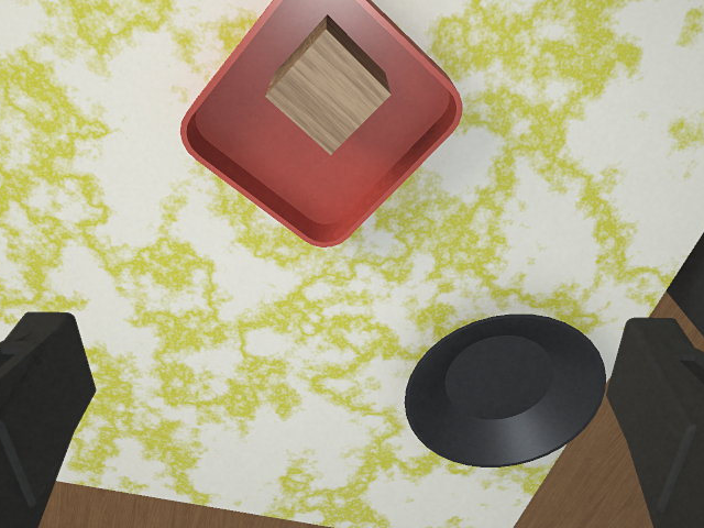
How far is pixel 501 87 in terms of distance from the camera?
372 mm

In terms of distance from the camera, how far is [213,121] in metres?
0.377

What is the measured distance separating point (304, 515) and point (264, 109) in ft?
1.198

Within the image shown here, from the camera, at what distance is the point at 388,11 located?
13.79 inches

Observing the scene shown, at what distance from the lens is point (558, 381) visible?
0.480 metres

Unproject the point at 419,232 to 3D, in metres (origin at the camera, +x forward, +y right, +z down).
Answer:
(0.420, 0.045, -0.021)

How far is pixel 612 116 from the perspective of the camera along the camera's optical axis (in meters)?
0.382

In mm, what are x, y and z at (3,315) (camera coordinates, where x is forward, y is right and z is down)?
(447, -242, 36)

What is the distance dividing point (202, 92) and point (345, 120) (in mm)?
80

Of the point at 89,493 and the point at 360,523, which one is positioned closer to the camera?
the point at 360,523

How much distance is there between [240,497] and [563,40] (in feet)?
1.436

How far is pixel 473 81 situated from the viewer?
0.370 meters

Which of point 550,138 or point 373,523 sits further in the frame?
point 373,523

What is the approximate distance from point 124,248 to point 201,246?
5.0 centimetres

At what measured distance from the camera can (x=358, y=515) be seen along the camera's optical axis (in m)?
0.562

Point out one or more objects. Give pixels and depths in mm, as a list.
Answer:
- plate (505,391): 487 mm
- block (328,86): 322 mm
- tray (287,154): 388 mm

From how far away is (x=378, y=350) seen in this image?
47.0cm

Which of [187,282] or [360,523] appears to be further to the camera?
[360,523]
